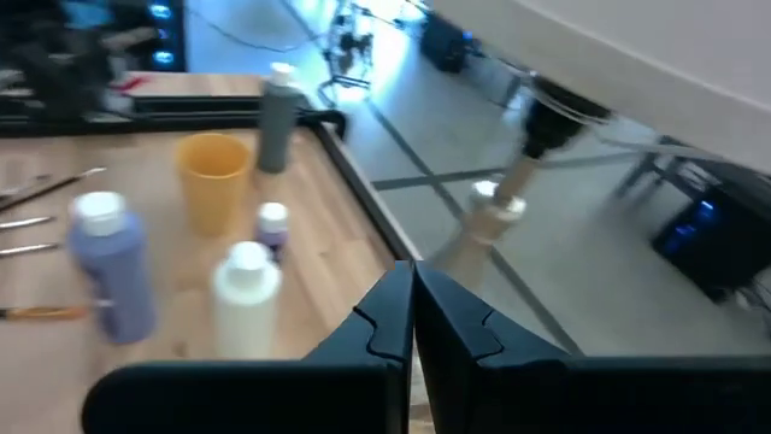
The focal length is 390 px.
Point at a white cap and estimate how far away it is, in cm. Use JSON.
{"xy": [98, 209], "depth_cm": 28.0}
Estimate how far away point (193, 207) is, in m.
0.46
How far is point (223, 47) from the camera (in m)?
2.66
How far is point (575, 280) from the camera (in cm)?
195.4
